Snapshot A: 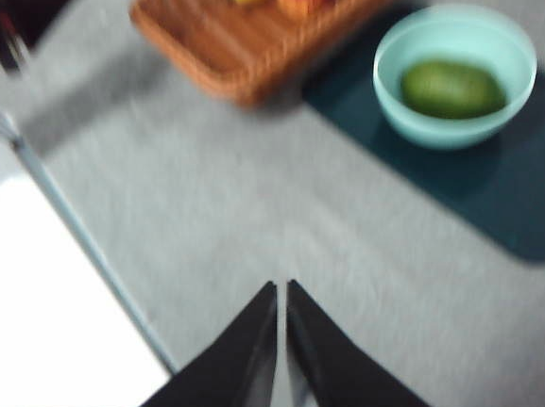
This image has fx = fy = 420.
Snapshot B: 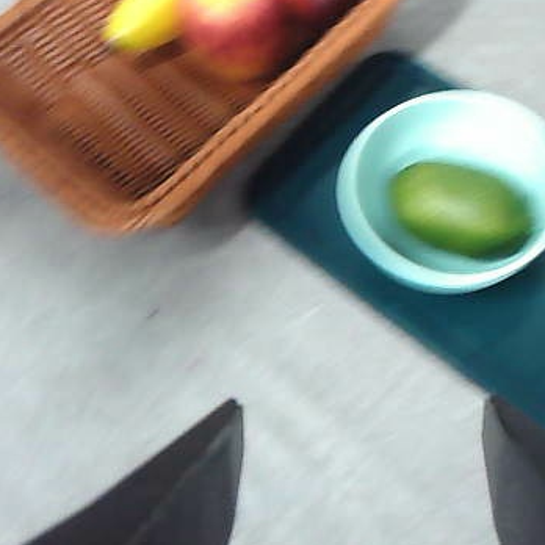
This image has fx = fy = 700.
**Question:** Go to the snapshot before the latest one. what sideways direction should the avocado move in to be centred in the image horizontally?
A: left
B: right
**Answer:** A

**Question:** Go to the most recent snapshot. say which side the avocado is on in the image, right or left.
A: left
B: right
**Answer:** B

